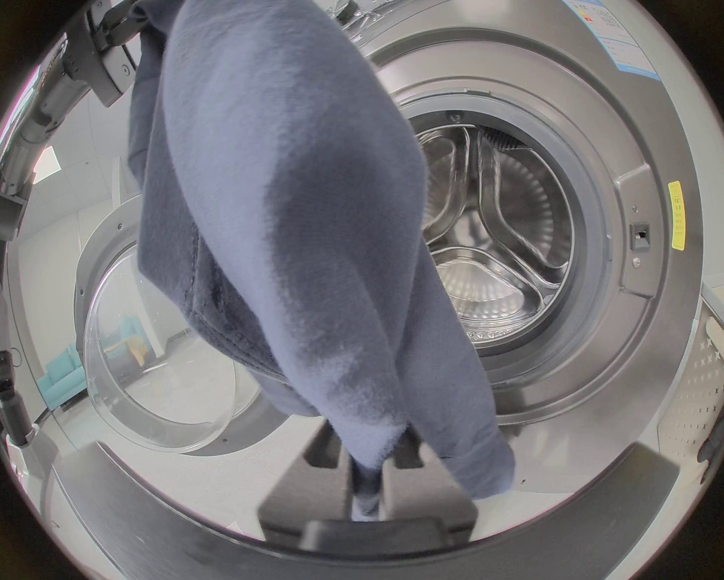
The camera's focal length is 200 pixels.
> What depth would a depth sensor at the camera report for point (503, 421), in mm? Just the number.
187
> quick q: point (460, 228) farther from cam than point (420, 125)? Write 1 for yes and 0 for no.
1
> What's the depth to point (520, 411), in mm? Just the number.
172
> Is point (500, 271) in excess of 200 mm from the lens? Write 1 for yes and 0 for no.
1
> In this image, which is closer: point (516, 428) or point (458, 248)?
point (516, 428)
